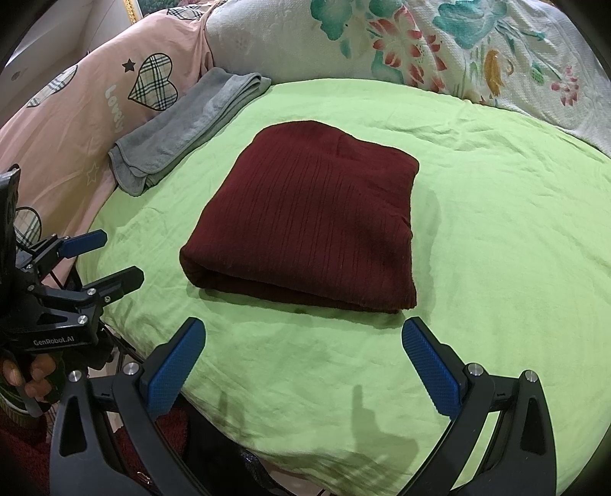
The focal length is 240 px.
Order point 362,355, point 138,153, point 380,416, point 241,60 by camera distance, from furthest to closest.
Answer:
point 241,60 > point 138,153 > point 362,355 > point 380,416

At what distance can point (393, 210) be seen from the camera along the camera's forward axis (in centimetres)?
20.8

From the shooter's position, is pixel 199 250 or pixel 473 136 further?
pixel 473 136

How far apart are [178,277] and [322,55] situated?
0.62 meters

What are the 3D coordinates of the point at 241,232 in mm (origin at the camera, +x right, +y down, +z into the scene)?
(-54, -18, 204)

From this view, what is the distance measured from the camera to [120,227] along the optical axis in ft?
1.24

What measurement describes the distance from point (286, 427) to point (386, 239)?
0.19m

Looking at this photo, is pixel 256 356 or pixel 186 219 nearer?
pixel 256 356

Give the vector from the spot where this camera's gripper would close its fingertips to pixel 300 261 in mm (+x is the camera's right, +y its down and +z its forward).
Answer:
(-3, -30, 64)

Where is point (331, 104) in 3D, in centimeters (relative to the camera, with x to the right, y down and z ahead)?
(6.5, -33.0, 44.5)

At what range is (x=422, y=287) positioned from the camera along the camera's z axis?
0.20m

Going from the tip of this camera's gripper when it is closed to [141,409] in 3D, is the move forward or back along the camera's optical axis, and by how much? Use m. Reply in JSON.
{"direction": "back", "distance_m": 0.083}

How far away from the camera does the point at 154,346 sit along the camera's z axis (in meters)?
0.23

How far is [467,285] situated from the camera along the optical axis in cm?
18.6

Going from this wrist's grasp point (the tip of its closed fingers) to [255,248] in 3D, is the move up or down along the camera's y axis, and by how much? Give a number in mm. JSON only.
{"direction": "up", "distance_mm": 40}

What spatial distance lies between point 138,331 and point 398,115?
57.3 centimetres

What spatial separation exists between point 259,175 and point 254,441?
26.8 centimetres

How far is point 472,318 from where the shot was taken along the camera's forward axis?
16.5 cm

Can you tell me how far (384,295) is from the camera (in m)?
0.18

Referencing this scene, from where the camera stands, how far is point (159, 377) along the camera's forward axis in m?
0.07

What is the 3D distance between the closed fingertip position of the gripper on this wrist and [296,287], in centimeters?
6.9

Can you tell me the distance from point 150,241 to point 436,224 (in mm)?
417

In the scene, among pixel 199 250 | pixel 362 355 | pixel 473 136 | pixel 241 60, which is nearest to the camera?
pixel 362 355

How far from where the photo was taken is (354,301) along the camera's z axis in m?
0.19

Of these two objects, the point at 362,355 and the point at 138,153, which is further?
the point at 138,153

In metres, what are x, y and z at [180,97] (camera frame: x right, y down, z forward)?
(-0.409, -0.523, 0.584)

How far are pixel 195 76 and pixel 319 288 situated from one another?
32.85 inches
